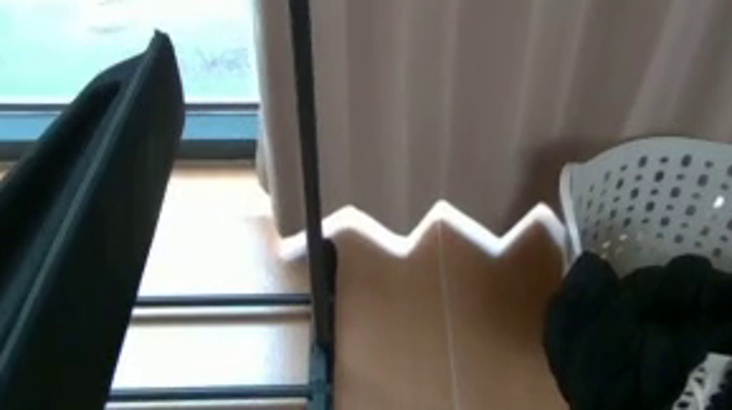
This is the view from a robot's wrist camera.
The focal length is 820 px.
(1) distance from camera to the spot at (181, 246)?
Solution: I'd say 1.34 meters.
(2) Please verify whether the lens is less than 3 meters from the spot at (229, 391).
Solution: Yes
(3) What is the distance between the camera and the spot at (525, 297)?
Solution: Its depth is about 1.27 meters.
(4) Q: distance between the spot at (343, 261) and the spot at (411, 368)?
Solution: Around 0.21 meters, point to point.
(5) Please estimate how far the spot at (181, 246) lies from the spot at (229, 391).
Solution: I get 0.27 meters.
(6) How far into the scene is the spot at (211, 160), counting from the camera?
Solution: The depth is 1.46 meters.
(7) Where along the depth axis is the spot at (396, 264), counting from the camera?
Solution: The depth is 1.31 meters.
